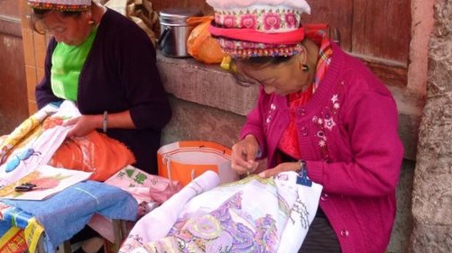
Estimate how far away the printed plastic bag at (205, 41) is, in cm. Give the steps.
Endpoints: (194, 16), (209, 64)
Actual span ~ 24.5 cm
Span in pixels = sqrt((209 - 194)**2 + (64 - 16)**2) = 50 px
Focal length ~ 780 px
Distance = focal length * actual span / span in pixels = 780 * 24.5 / 50 = 382.2 cm
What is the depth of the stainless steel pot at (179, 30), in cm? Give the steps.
Endpoints: (179, 8), (179, 58)
Actual span ~ 25.0 cm
Span in pixels = 58 - 8 = 50 px
Distance = focal length * actual span / span in pixels = 780 * 25.0 / 50 = 390.0 cm
